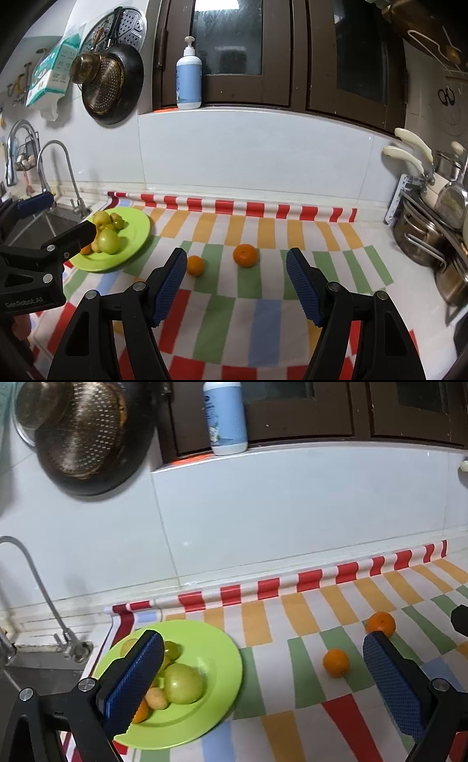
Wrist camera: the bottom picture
How far back from the lens is the point at 466,533?
(A) 68.6 cm
(B) 112.9 cm
(C) 41.7 cm
(D) 25.3 cm
Answer:
C
Which is closer: the point at 302,751, the point at 404,583?
(A) the point at 302,751
(B) the point at 404,583
Answer:
A
I need to know if the point at 176,412 is closer than 20 cm to the camera.
(A) No
(B) Yes
Answer:
A
depth from camera for the point at 390,403
(A) 35.3 cm
(B) 23.6 cm
Answer:
A
Distance from the point at 466,533 to the point at 404,583?
(A) 60.8 cm
(B) 13.4 cm
(C) 28.6 cm
Answer:
C
